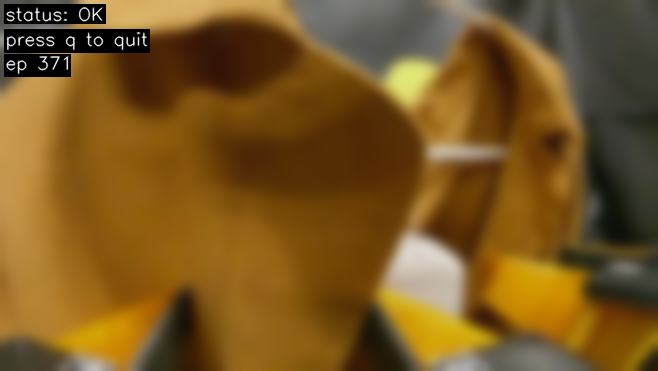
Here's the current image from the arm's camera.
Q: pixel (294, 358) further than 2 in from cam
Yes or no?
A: yes
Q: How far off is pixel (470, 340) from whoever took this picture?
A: 3.7 in
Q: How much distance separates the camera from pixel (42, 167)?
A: 3.3 in
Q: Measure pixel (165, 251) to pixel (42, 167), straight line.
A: 2.4 in
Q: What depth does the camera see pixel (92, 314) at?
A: 3.7 in
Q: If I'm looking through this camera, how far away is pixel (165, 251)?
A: 4.5 in
